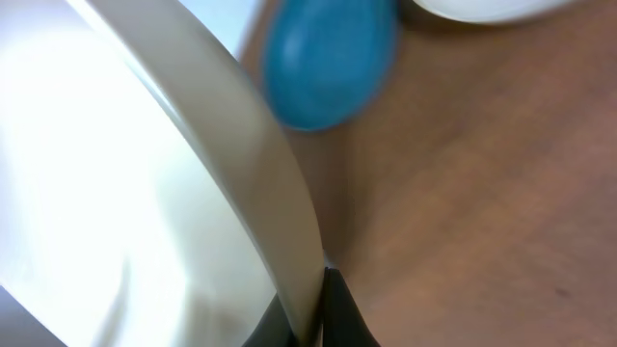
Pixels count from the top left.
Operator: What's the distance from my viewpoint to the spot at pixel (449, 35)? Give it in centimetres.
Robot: Close to 30.6 centimetres.
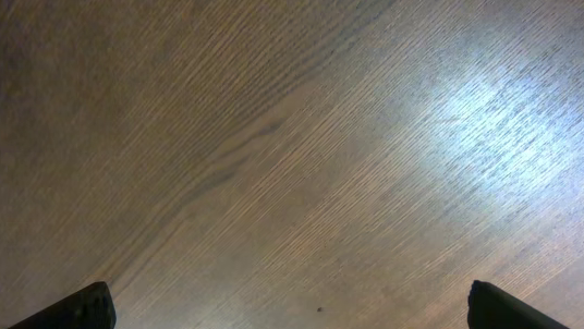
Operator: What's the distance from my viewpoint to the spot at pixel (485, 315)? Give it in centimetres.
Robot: Close to 8.4 centimetres.
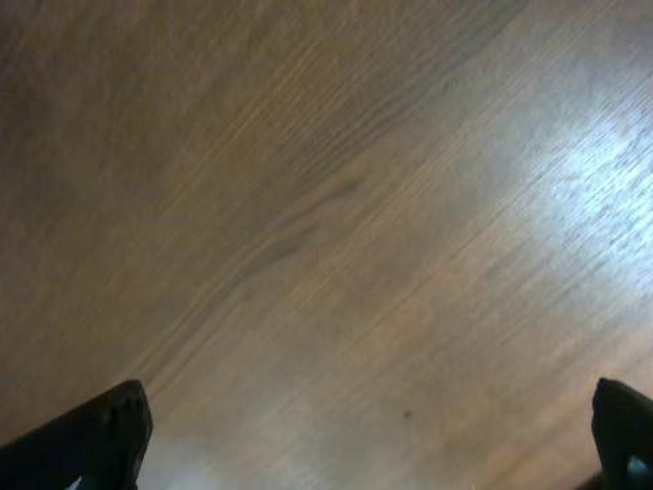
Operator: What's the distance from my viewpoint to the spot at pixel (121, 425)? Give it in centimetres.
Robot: Close to 9.1 centimetres.
